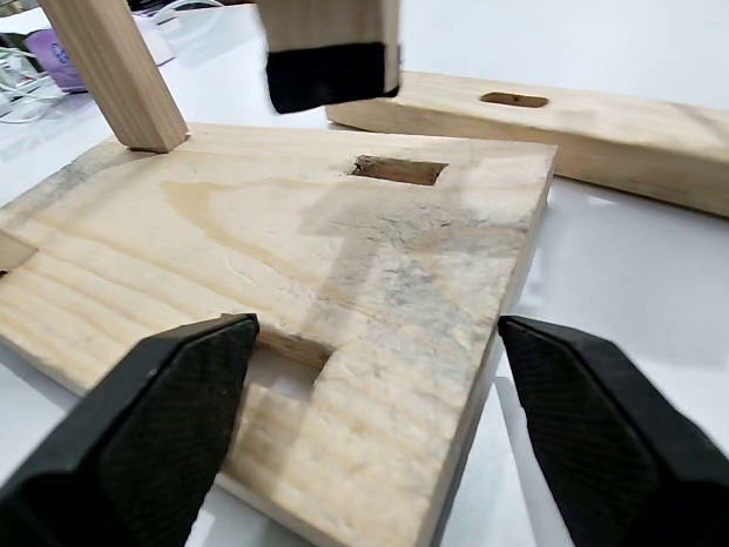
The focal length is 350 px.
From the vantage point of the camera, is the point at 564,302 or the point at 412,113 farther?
the point at 412,113

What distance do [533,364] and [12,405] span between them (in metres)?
0.171

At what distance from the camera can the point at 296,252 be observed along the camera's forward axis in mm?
119

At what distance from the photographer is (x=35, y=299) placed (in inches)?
5.05

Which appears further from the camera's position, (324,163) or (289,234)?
(324,163)

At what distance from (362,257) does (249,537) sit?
8.0 centimetres

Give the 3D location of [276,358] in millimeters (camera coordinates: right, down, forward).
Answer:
(-25, 25, 101)

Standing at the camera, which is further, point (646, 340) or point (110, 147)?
point (110, 147)

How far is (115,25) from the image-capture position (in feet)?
0.591

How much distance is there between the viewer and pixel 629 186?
0.454ft

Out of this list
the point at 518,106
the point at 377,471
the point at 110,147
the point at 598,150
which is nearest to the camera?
the point at 377,471

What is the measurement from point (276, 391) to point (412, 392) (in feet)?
0.123

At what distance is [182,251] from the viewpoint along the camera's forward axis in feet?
0.434

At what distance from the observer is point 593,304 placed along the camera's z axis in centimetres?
11.0

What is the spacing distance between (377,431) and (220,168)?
0.478ft

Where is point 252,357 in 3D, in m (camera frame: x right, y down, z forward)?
(-0.032, 0.025, 0.103)

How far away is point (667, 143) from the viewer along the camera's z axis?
0.124m

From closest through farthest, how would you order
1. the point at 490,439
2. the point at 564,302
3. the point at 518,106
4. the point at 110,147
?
the point at 490,439 < the point at 564,302 < the point at 518,106 < the point at 110,147

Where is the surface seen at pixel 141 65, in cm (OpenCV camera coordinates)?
(-11.2, -10.5, 19.1)

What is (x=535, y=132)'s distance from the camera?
0.152 m

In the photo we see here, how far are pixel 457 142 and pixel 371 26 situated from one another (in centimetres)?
7.4

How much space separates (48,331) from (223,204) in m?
0.072

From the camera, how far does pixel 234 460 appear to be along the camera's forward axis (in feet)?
0.257
